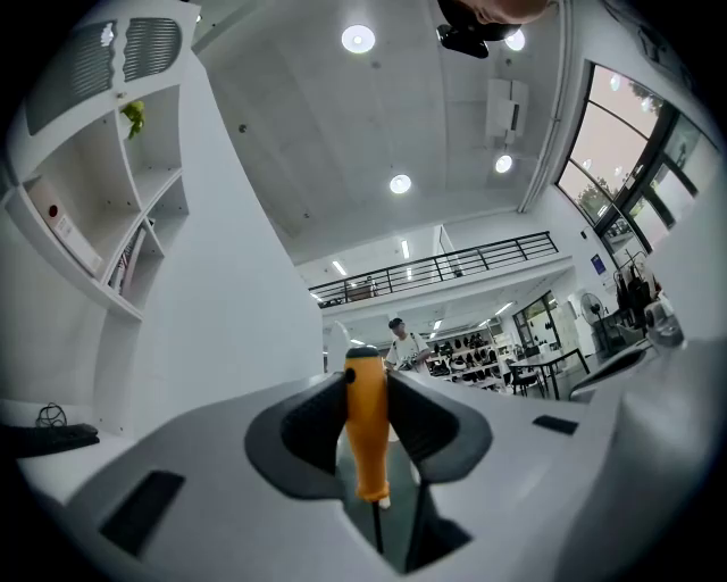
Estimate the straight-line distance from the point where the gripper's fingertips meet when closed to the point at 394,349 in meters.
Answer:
2.273

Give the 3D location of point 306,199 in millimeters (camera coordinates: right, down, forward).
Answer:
(-1658, -2632, 4412)

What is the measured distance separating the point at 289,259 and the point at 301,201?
3426mm

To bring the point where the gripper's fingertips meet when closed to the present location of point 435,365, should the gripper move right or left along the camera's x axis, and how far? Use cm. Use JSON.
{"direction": "right", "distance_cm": 163.6}

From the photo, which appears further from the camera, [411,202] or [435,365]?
[411,202]

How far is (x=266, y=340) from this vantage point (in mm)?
1333

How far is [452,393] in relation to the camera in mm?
69

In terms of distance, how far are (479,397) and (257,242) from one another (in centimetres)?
185.8

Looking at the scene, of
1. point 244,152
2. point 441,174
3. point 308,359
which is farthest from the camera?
point 441,174

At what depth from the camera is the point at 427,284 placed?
382.4 centimetres

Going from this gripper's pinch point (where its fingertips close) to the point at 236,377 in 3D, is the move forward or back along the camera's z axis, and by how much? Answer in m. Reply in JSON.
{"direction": "forward", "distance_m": 0.845}

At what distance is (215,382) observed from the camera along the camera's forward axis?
0.792 meters

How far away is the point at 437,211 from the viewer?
4.646 metres

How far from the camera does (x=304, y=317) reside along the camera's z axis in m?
2.039

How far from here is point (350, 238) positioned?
507.3cm

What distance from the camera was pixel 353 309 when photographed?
4123mm

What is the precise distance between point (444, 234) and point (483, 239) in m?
1.144

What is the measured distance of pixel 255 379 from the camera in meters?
1.097

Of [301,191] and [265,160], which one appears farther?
[301,191]

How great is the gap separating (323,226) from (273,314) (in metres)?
4.483

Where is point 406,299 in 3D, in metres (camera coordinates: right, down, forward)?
(0.972, 0.189, 3.897)

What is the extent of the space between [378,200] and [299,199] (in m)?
2.323

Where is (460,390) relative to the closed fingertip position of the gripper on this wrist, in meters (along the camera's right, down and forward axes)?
(0.039, -0.005, -0.039)

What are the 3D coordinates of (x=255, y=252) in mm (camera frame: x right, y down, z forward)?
(-1017, -360, 1420)

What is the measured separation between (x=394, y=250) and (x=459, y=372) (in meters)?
4.278

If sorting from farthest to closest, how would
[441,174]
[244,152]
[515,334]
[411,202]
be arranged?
[515,334]
[411,202]
[441,174]
[244,152]
